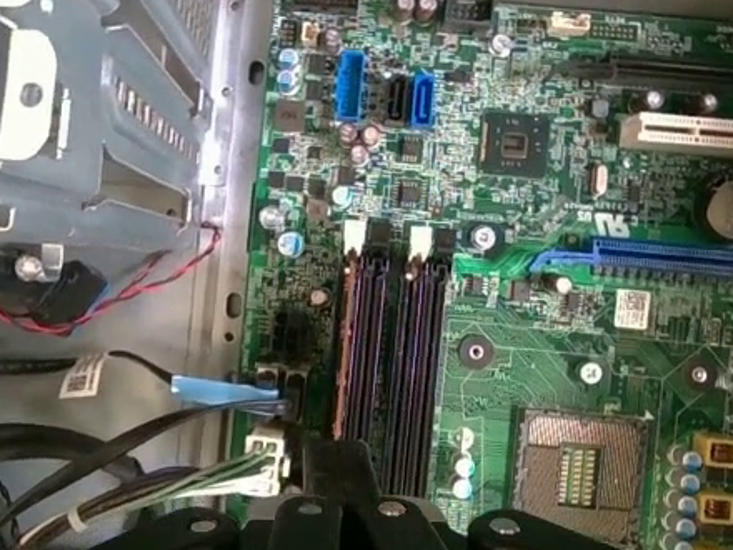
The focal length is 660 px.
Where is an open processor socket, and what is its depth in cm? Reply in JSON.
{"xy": [570, 467], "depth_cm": 22.3}
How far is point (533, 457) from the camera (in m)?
0.221
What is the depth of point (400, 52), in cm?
22.7
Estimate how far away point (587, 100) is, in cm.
22.4
